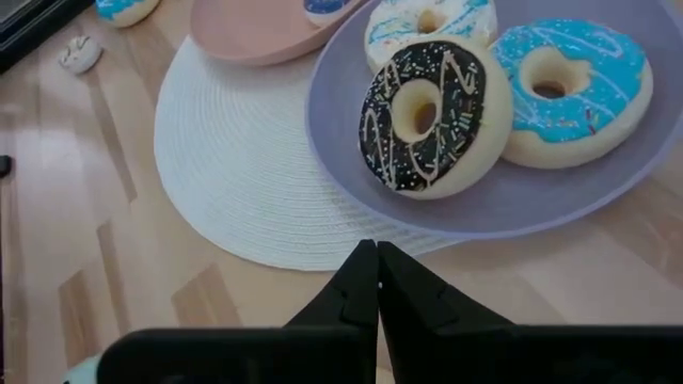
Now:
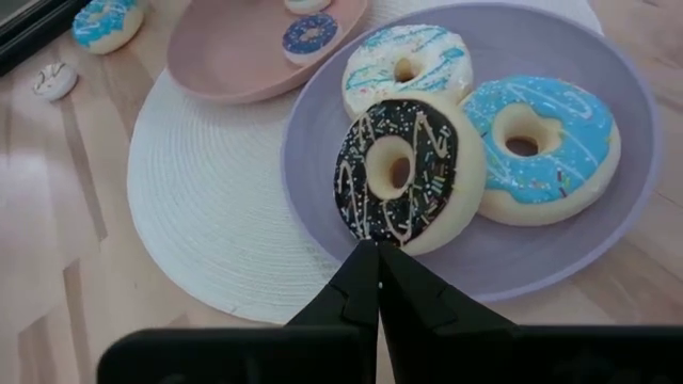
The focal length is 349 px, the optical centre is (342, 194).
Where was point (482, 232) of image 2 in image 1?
[507, 177]
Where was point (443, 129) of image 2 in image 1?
[471, 66]
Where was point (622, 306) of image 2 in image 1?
[650, 244]
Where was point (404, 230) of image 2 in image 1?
[431, 169]
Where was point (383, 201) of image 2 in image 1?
[409, 143]
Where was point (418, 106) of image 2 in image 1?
[445, 45]
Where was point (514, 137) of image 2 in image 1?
[540, 82]
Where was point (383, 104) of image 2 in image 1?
[409, 48]
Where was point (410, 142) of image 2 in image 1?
[437, 83]
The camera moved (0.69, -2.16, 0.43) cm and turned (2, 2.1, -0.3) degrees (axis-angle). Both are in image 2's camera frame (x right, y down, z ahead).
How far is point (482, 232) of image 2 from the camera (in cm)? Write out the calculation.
In image 1: (507, 177)
Lens distortion: small
Corrected for the turn = (507, 177) rotated by (-2, -2.1, 0.3) degrees = (492, 190)
Shift in y = 190 - 232 = -42 px
Pixels from centre = 190 - 194 = -4 px
Depth = (focal length * move down - pixels from centre * move ahead) / shift = (349 * (-2.16) - (-4) * 0.43) / (-42) = (-753.84 - (-1.72)) / (-42) = -752.12 / (-42) = 17.9 cm
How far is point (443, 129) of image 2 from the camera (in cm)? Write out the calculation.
In image 1: (471, 66)
Lens distortion: small
Corrected for the turn = (471, 66) rotated by (-2, -2.1, 0.3) degrees = (456, 82)
Shift in y = 82 - 129 = -47 px
Pixels from centre = 82 - 194 = -112 px
Depth = (focal length * move down - pixels from centre * move ahead) / shift = (349 * (-2.16) - (-112) * 0.43) / (-47) = (-753.84 - (-48.16)) / (-47) = -705.68 / (-47) = 15.0 cm
